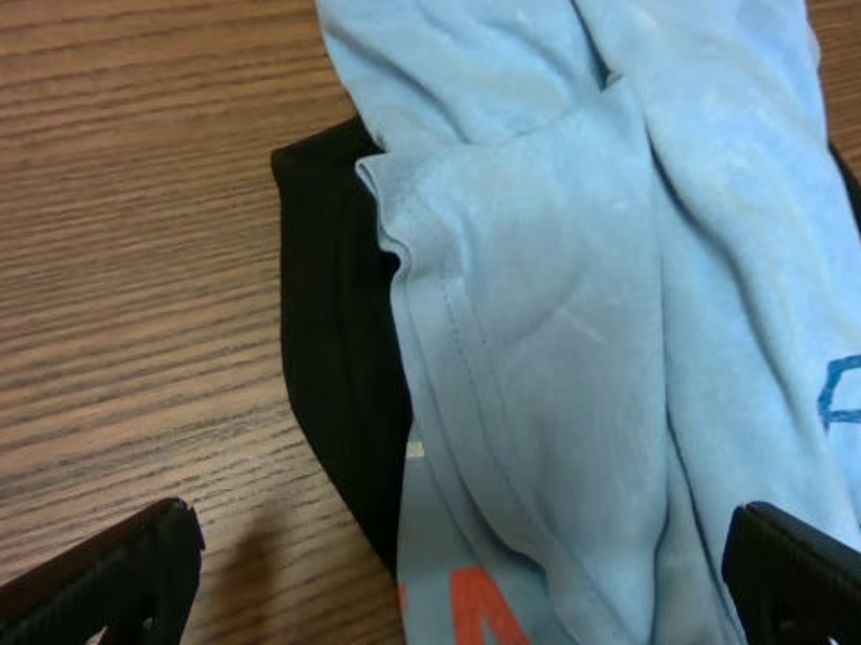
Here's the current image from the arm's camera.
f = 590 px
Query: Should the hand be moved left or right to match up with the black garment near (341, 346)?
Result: left
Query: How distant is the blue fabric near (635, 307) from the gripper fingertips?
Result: 0.080 metres
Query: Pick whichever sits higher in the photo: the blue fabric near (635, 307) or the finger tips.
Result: the blue fabric near (635, 307)
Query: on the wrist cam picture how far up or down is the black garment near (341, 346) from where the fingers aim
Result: 0.006 metres up
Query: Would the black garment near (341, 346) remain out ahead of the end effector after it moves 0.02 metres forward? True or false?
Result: true
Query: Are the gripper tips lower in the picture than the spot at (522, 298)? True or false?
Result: true
